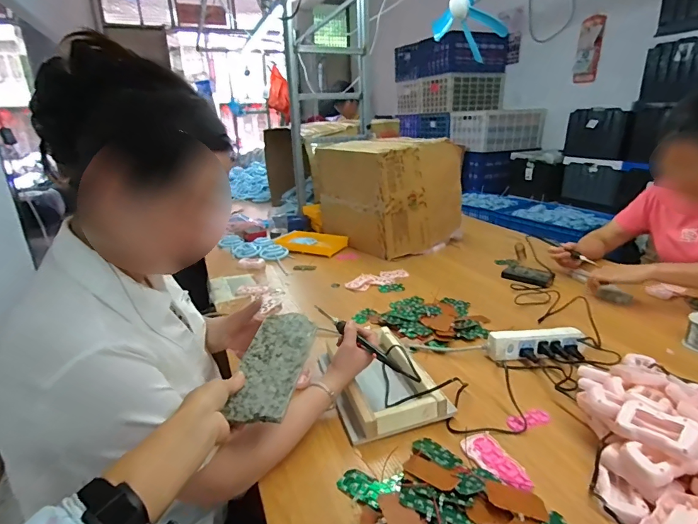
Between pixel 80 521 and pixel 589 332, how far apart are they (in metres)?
0.911

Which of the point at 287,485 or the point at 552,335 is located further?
the point at 552,335

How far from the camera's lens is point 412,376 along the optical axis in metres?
0.651

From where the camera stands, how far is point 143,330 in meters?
0.466

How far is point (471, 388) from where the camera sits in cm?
74.1

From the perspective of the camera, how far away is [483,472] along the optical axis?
1.752 feet

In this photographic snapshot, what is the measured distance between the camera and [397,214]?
4.283 feet

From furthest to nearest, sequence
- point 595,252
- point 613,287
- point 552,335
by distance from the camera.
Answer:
1. point 595,252
2. point 613,287
3. point 552,335

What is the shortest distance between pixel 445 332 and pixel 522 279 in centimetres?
43.1

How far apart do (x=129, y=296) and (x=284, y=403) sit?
9.13 inches

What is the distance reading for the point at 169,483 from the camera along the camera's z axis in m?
0.359

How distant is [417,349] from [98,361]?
22.87 inches

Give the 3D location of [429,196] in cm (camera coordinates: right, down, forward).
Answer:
(27.4, -22.5, 134.8)

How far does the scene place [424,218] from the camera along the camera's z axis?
4.496ft

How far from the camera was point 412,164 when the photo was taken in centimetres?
129.2

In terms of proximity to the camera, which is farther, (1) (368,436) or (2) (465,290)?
(2) (465,290)

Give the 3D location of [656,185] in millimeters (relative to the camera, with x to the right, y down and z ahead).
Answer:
(935, -233, 1198)

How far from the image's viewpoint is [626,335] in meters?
0.880

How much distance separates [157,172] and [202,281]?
37.29 inches

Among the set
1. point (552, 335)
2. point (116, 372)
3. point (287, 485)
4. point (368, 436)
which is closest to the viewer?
point (116, 372)

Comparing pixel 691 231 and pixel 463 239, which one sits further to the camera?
pixel 463 239

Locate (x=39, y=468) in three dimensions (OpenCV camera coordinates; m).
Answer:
(-0.359, 0.240, 0.458)

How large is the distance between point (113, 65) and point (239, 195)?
2157 millimetres
